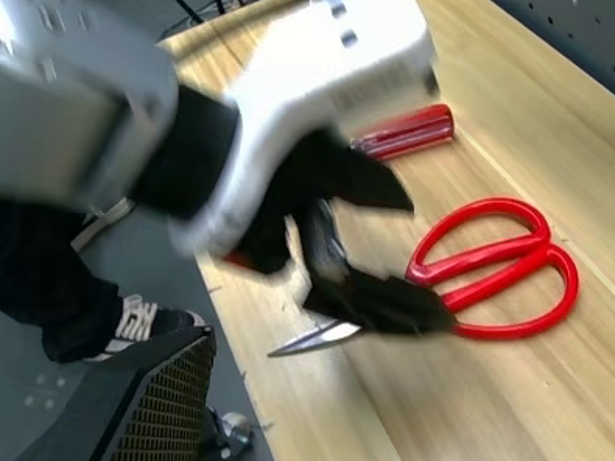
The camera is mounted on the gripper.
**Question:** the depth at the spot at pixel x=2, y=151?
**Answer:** Approx. 18.0 centimetres

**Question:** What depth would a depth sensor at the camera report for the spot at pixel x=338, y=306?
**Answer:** Approx. 23.2 centimetres

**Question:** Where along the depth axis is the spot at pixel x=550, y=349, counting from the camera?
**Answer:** Approx. 29.1 centimetres

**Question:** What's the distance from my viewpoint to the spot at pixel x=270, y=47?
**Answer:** Approx. 21.2 centimetres

